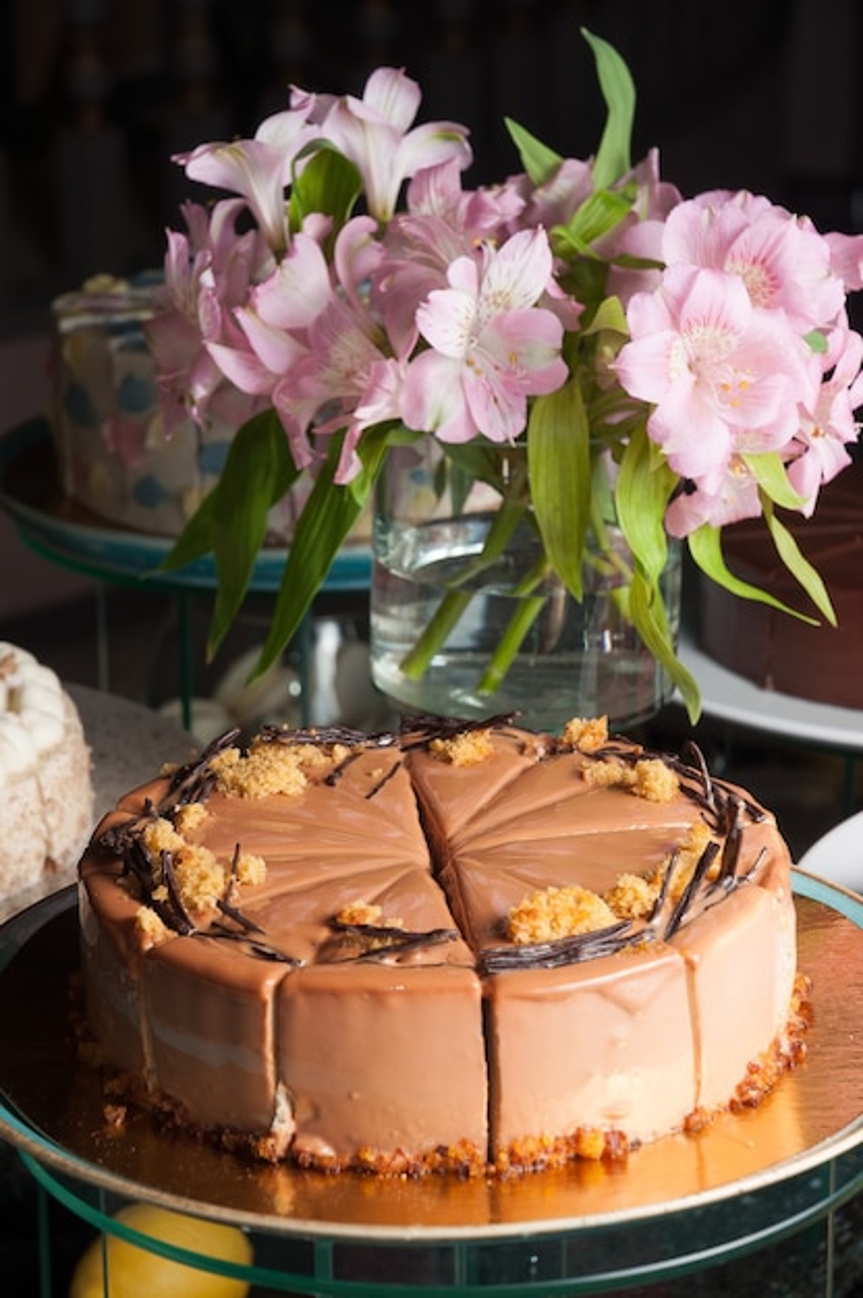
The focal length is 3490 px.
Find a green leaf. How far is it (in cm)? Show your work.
Location: (320, 540)
Edges: (254, 679), (372, 430)
Apparent span = √((372 - 254)² + (679 - 430)²) = 276 px
Actual span ≈ 10.9 cm
Distance from the camera = focal length · actual span / apparent span = 3490 · 10.9 / 276 = 137.8 cm
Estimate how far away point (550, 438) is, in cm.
134.4
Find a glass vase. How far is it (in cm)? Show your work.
Location: (500, 606)
Edges: (374, 519), (656, 710)
Apparent span = √((656 - 374)² + (710 - 519)²) = 341 px
Actual span ≈ 14.1 cm
Distance from the camera = focal length · actual span / apparent span = 3490 · 14.1 / 341 = 144.3 cm
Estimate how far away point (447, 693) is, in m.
1.452
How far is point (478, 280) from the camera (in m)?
1.286
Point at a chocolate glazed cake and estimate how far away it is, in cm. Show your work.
Location: (442, 948)
Edges: (81, 942), (791, 948)
Apparent span = √((791 - 81)² + (948 - 942)²) = 710 px
Actual span ≈ 23.3 cm
Distance from the camera = focal length · actual span / apparent span = 3490 · 23.3 / 710 = 114.5 cm
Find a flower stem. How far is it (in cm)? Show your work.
Location: (463, 591)
Edges: (407, 676), (519, 502)
Apparent span = √((519 - 407)² + (676 - 502)²) = 207 px
Actual span ≈ 8.5 cm
Distance from the camera = focal length · actual span / apparent span = 3490 · 8.5 / 207 = 143.3 cm
